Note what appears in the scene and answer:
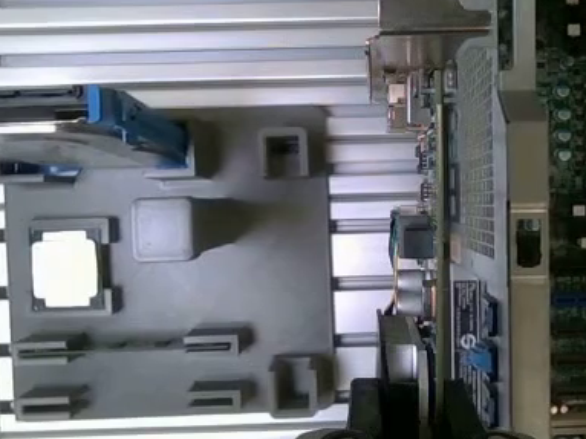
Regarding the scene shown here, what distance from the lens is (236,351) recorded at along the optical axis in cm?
39.6

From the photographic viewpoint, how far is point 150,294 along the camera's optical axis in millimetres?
422

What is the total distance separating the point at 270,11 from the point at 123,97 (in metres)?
0.17

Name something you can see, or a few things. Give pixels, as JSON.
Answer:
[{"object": "gpu", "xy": [435, 222]}]

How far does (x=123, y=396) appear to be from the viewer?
426mm

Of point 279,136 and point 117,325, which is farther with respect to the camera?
point 117,325

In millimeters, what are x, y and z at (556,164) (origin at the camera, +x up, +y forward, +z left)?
(36, 376, -171)

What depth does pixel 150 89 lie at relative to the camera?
42.6 cm

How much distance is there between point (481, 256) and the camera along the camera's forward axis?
0.29 meters

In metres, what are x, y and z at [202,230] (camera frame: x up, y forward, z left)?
(-0.005, 0.294, 0.042)

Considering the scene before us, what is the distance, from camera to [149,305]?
0.42 metres

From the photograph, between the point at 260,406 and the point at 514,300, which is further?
the point at 260,406

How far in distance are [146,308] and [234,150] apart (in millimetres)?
122

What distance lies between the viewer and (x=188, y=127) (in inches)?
14.92

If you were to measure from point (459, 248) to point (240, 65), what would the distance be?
0.19 m

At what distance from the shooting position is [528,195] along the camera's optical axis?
0.24 metres

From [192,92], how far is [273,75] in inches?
2.23
